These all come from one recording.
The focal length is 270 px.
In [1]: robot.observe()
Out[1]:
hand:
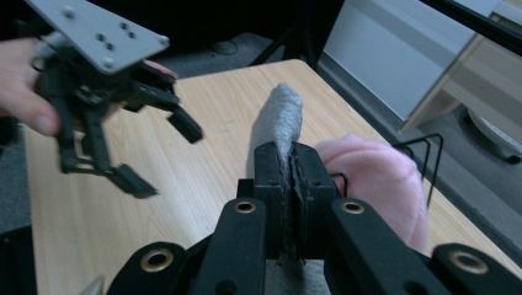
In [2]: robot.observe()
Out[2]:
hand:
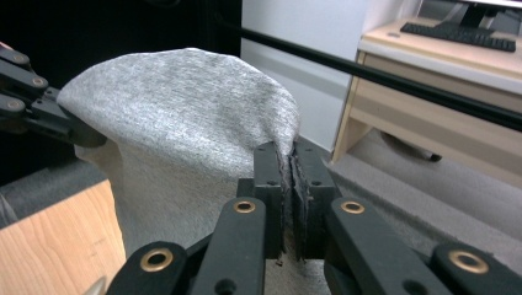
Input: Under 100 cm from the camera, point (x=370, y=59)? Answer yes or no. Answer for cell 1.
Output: No.
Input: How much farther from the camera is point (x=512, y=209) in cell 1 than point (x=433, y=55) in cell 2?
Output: 25.2 cm.
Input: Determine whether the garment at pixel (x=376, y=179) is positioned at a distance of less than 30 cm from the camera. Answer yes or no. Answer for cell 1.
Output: Yes.
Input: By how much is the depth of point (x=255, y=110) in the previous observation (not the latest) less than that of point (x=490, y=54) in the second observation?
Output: 47.8 cm.
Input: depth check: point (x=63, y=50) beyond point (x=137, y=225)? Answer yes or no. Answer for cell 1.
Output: No.
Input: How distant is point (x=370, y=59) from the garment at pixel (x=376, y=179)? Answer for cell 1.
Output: 151.5 cm.
